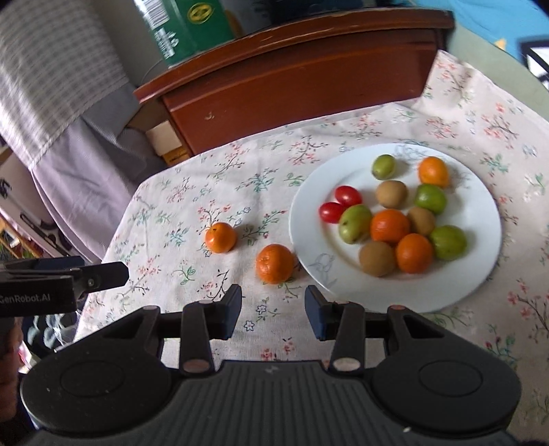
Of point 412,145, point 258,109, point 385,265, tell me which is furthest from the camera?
point 258,109

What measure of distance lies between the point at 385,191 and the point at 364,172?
0.193ft

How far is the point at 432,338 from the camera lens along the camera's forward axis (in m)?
0.060

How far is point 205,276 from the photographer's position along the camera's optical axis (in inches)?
9.96

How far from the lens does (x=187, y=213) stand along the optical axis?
0.338m

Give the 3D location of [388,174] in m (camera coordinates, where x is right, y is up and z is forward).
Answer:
(0.120, 0.058, 0.238)

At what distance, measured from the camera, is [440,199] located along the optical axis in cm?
18.2

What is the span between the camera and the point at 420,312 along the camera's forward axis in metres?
0.147

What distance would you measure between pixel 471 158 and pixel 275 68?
0.919ft

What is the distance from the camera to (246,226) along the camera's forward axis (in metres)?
0.277

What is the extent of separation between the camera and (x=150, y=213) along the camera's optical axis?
0.372 m

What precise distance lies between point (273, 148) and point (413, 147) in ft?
0.625

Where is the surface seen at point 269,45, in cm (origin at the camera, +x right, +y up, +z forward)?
(-0.1, 23.8, 26.5)

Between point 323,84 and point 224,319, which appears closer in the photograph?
point 224,319

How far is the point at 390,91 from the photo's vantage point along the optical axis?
1.029 feet

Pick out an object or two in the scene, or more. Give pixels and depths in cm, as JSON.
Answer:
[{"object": "white plate", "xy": [480, 274], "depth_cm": 14.2}]

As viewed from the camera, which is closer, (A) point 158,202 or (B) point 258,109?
(B) point 258,109

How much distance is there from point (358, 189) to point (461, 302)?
0.497 ft
